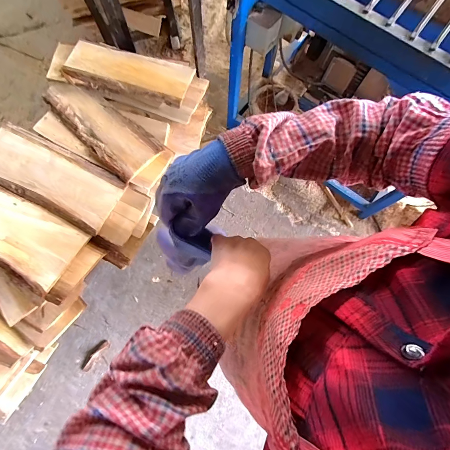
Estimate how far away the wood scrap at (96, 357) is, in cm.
125.8
